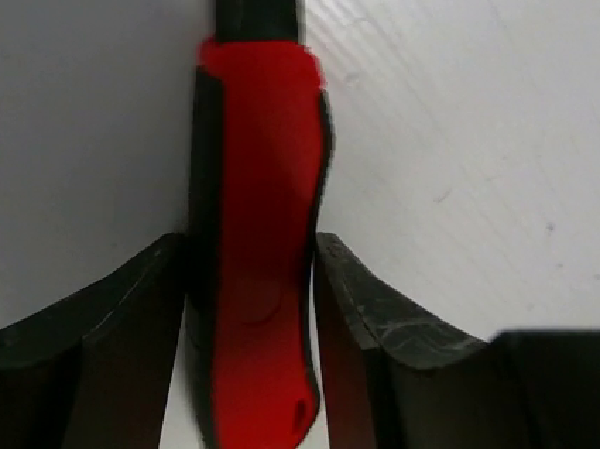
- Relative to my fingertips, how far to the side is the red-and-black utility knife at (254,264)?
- 3 millimetres to the right
